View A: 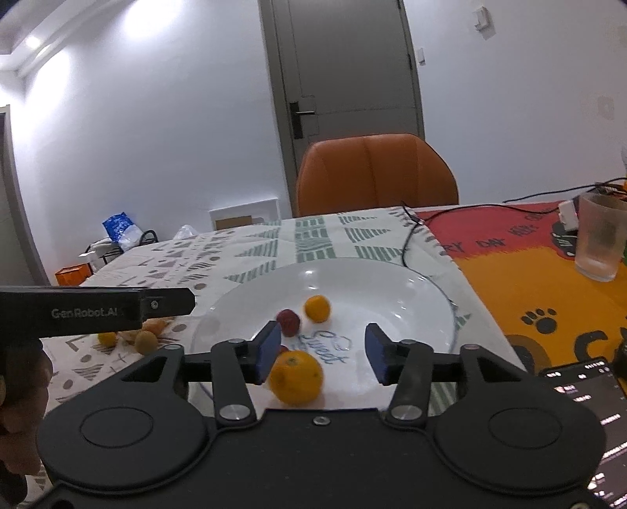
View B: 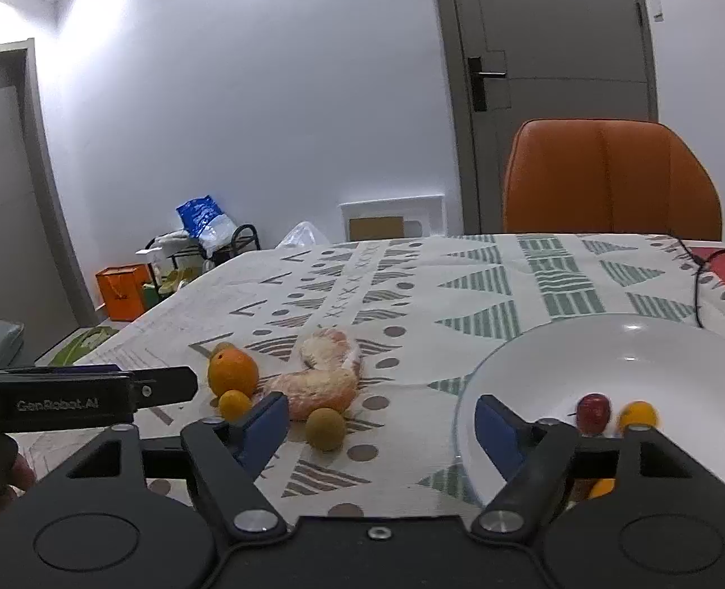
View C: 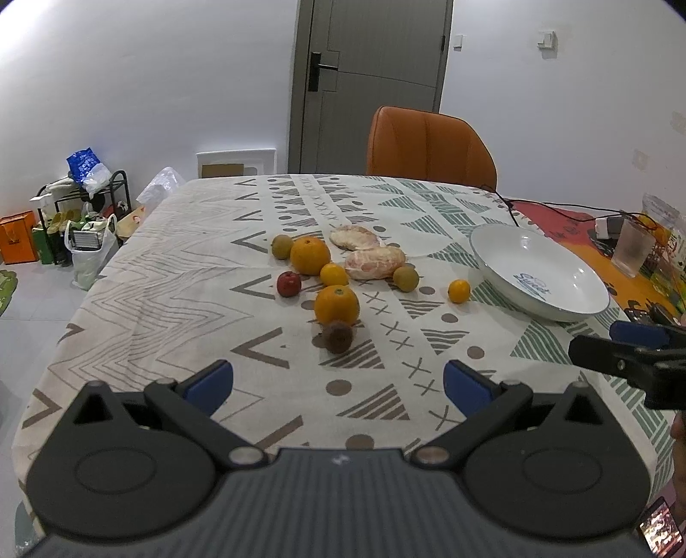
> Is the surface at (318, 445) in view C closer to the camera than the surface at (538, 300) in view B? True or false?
True
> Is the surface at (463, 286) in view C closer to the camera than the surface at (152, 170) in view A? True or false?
True
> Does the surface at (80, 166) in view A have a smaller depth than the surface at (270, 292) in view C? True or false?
False
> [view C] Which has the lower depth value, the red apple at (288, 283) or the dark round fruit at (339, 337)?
dark round fruit
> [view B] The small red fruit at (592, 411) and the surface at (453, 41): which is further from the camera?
surface at (453, 41)
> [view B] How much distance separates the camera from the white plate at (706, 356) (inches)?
7.8
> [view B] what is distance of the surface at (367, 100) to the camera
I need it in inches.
63.8
